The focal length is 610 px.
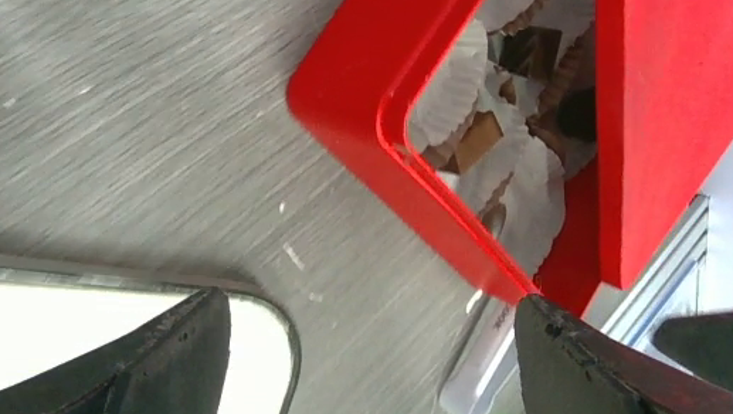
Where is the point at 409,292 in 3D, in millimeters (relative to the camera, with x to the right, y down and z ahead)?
(23, 47, 331)

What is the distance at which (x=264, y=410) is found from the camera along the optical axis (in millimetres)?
265

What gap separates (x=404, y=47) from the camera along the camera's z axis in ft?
0.70

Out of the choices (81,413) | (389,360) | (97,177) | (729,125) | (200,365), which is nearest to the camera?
(81,413)

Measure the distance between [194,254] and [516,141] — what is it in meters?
0.18

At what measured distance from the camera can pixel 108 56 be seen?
19.7 cm

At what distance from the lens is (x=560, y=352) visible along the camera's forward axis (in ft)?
0.35

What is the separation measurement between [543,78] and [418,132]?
0.10 meters

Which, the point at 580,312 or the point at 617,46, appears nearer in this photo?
the point at 617,46

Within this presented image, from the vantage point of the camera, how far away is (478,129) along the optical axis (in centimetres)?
29.7

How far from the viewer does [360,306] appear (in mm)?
309

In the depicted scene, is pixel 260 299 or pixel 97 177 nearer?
pixel 97 177

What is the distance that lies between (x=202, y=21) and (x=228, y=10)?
0.036 feet

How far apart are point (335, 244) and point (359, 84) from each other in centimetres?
9.2

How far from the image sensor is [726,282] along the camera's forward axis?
0.65 meters

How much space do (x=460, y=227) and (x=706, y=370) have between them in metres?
0.11

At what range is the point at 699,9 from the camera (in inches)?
11.33

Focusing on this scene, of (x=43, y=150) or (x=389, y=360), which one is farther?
(x=389, y=360)

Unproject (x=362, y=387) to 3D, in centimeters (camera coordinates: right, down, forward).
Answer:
(-0.2, 9.8, 32.9)

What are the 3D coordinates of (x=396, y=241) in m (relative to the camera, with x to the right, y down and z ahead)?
(0.015, 0.018, 0.312)

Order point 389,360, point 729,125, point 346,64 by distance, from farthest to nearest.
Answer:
point 729,125
point 389,360
point 346,64

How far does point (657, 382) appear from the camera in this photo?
0.283ft
